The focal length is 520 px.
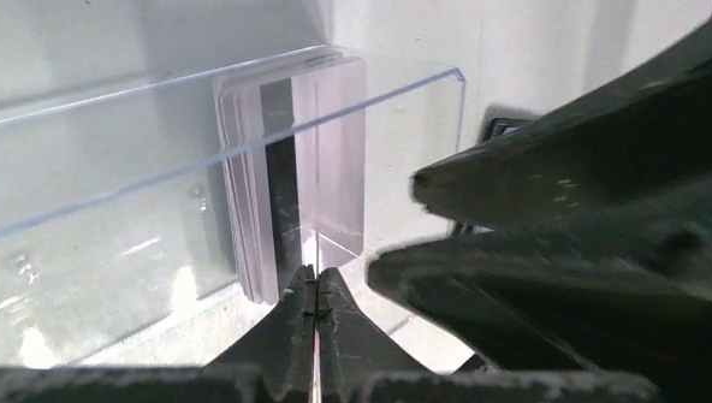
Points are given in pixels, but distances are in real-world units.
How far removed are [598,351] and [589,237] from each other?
3.0 centimetres

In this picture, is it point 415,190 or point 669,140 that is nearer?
point 669,140

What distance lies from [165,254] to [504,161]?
0.120 metres

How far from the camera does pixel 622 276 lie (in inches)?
3.58

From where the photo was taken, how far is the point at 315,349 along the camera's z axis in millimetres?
89

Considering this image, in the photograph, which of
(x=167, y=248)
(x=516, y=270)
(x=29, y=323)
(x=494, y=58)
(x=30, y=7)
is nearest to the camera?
(x=516, y=270)

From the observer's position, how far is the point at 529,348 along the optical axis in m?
0.125

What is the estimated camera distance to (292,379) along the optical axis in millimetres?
70

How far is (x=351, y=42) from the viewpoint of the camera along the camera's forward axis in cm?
21.4

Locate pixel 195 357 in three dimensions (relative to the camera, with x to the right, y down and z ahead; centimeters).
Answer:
(-6.7, 6.5, 21.1)

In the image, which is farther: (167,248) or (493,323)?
(167,248)

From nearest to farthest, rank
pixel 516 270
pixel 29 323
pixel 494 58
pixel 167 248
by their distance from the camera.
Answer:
pixel 516 270 < pixel 29 323 < pixel 167 248 < pixel 494 58

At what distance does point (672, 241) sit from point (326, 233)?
0.474 feet

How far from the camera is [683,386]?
0.351 feet

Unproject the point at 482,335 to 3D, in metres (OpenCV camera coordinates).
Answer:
(0.032, 0.033, 0.131)

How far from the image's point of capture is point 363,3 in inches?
8.34

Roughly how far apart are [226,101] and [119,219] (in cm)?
5.3

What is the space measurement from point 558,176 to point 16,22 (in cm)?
14.6

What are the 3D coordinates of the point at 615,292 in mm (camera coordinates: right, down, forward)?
(50, 18, 103)

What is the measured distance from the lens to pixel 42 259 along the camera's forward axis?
0.152 meters

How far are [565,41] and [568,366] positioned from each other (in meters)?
0.285

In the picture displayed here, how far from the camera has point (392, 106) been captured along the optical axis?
0.809 feet

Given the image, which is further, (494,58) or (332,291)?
(494,58)
